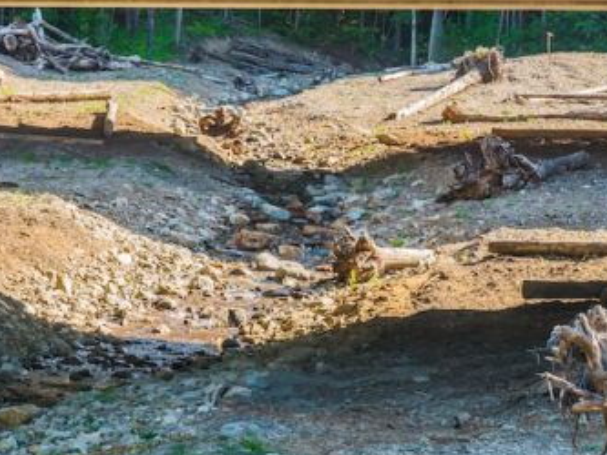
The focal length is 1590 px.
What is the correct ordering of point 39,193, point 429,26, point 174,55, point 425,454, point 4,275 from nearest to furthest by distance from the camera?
point 425,454 → point 4,275 → point 39,193 → point 174,55 → point 429,26

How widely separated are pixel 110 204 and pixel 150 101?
12.2 m

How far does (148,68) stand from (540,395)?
29.1m

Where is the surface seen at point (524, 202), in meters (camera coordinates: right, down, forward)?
(2.91, -0.33, 21.02)

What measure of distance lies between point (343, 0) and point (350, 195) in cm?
922

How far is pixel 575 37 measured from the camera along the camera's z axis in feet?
176

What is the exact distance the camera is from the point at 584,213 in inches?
783

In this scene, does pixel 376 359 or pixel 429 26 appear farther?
pixel 429 26

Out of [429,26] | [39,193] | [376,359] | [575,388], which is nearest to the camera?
[575,388]

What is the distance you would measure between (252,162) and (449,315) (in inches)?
481

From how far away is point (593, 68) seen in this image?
3683 cm

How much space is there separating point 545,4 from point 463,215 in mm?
5987

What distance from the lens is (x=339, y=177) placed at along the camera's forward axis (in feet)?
86.2

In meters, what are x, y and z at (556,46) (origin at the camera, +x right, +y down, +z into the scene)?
(8.49, -6.08, 53.24)

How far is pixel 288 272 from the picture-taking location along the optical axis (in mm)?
19082

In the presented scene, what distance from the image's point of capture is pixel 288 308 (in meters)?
17.1

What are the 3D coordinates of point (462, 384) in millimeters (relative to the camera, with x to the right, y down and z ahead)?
(1256, 1248, 12661)

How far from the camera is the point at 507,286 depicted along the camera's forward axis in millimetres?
15864

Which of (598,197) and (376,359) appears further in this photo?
(598,197)

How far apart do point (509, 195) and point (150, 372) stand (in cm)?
877

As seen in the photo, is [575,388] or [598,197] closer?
[575,388]

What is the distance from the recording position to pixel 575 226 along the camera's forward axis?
1923cm

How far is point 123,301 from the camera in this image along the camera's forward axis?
17601 millimetres
